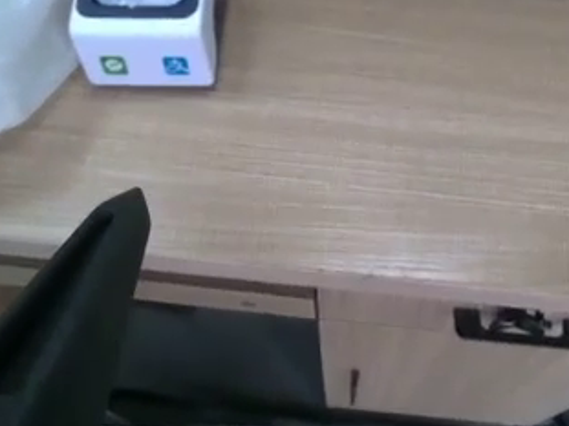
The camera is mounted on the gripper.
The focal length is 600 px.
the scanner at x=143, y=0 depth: 0.398 meters
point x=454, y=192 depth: 0.388 meters
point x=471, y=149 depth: 0.402 meters
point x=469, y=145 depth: 0.403 meters
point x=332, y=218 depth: 0.381 meters
